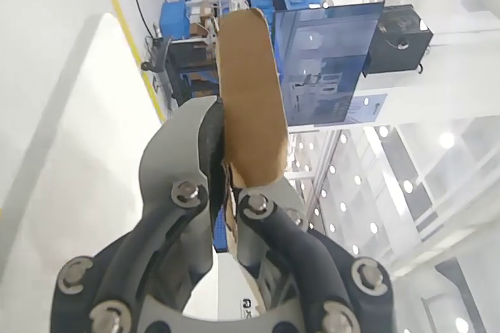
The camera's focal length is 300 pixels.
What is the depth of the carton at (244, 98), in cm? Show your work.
Physical size ≈ 2.5 cm
Endpoints: (222, 100), (281, 96)
Size in pixels = √((281 - 222)² + (100 - 96)²) = 59 px
Depth = focal length × physical size / size in pixels = 300 × 2.5 / 59 = 12.7 cm
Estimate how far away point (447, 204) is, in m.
4.678
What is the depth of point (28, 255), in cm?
14.5
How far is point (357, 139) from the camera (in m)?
6.327
